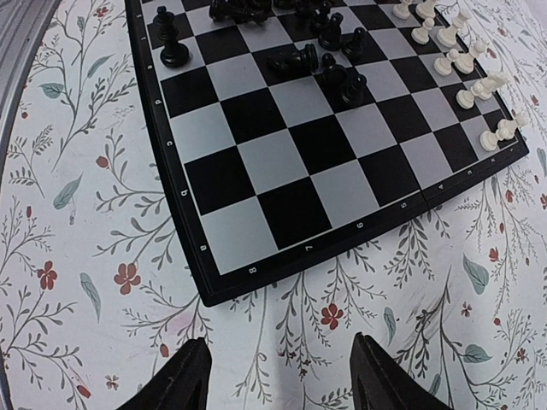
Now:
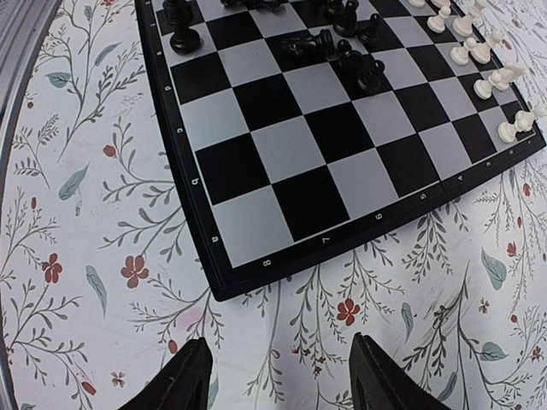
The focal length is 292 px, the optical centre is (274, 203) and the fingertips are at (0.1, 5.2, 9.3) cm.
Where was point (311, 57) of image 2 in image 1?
[296, 71]
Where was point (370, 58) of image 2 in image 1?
[354, 71]
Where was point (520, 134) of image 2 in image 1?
[502, 142]
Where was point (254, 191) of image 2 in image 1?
[240, 202]
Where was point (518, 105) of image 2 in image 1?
[501, 114]
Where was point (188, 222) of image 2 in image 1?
[178, 231]
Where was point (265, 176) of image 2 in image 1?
[251, 187]
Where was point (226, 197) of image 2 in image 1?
[214, 208]
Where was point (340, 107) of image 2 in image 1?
[324, 119]
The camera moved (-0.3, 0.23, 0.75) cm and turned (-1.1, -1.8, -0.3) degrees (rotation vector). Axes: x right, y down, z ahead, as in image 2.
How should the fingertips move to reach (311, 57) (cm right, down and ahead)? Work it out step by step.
Match in image 1: (296, 71)
Lens distortion: too large to triangulate
Estimated depth: about 16.7 cm
Right of the camera: about 2.3 cm
Down from the camera: about -9.1 cm
From the fingertips = (right, down, depth) - fingertips = (2.3, -9.1, 16.7) - (0.1, 5.2, 9.3) = (2.2, -14.3, 7.4) cm
Is that point where the fingertips would close? no
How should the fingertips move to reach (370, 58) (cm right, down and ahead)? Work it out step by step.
Match in image 1: (354, 71)
Lens distortion: too large to triangulate
Estimated depth: about 17.1 cm
Right of the camera: about 6.4 cm
Down from the camera: about -9.6 cm
From the fingertips = (right, down, depth) - fingertips = (6.4, -9.6, 17.1) - (0.1, 5.2, 9.3) = (6.3, -14.8, 7.8) cm
Is that point where the fingertips would close? no
